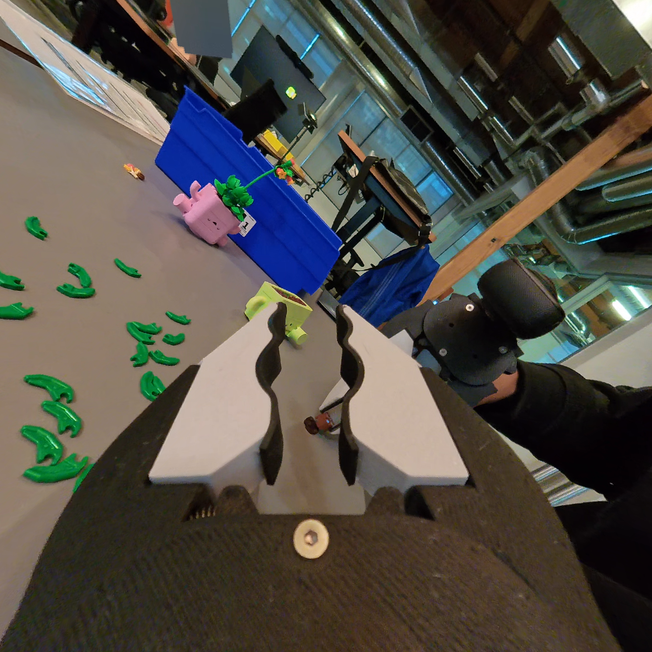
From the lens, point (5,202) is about 7.0 inches away.
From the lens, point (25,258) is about 6.4 inches away.
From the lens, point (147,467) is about 2.5 inches away.
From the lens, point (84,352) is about 5.9 inches away.
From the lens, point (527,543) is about 2.1 inches away.
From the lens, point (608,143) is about 93.1 inches away.
